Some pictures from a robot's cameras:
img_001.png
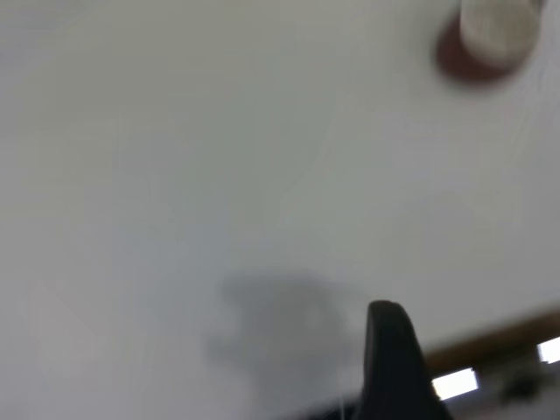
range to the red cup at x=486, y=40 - 55 cm
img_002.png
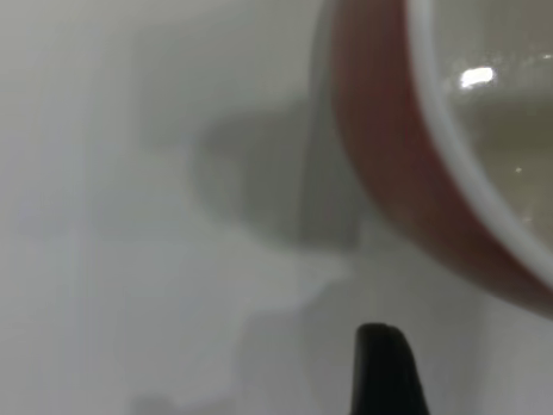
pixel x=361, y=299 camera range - 19 cm
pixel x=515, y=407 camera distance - 19 cm
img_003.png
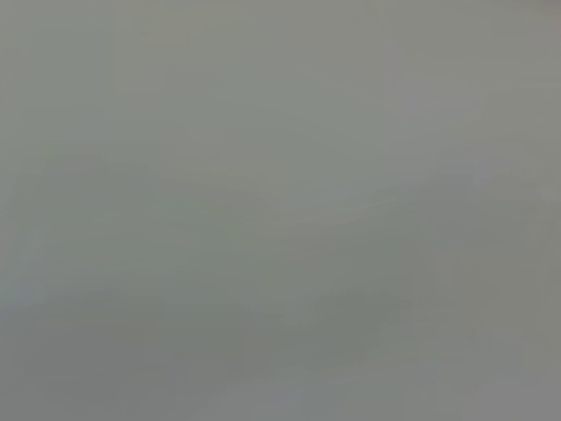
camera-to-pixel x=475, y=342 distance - 52 cm
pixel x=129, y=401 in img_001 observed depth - 58 cm
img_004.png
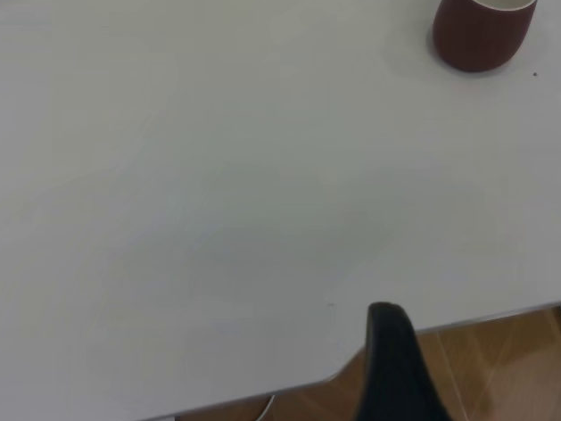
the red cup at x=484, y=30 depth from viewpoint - 54 cm
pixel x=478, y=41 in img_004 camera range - 55 cm
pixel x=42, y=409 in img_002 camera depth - 20 cm
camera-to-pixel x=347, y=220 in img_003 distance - 54 cm
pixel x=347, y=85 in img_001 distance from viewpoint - 62 cm
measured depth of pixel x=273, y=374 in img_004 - 46 cm
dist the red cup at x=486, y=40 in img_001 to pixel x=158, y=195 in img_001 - 38 cm
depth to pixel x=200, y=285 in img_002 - 19 cm
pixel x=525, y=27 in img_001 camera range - 54 cm
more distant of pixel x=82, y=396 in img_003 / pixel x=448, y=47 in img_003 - Pixel x=448, y=47 in img_003
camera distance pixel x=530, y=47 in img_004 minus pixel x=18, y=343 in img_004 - 14 cm
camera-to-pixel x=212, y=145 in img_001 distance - 61 cm
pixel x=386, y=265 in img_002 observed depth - 19 cm
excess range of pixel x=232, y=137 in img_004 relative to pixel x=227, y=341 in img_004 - 9 cm
